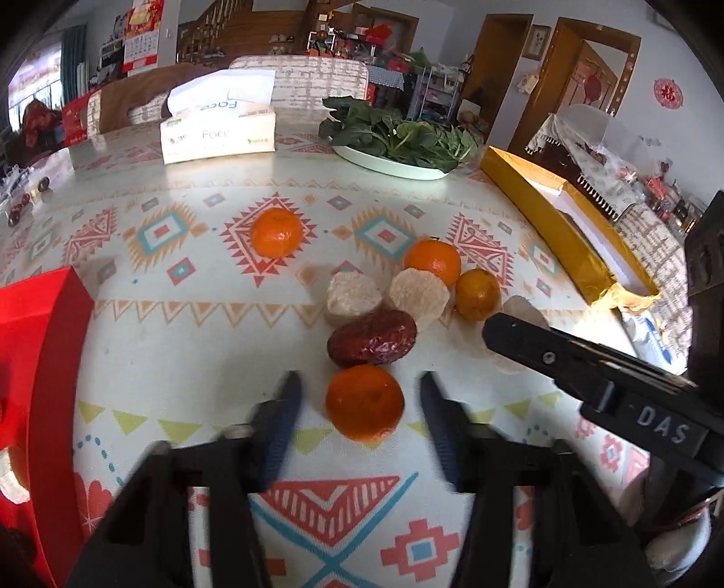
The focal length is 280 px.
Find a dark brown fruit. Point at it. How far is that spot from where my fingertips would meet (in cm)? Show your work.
Where the fingertips would meet: pixel (360, 377), depth ≈ 13.1 cm
Dark brown fruit: pixel (380, 338), depth ≈ 12.4 cm
Ahead = object depth - fingertip depth = 12.4 - 13.1 = -0.7 cm
Right of the fingertips ≈ 0.9 cm
Down from the fingertips ≈ -2.0 cm
Total distance = √(ahead² + right² + down²) = √((-0.7)² + 0.9² + (-2.0)²) = 2.3 cm
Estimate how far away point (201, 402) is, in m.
0.111
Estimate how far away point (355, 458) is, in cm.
11.1
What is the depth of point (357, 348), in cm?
12.0
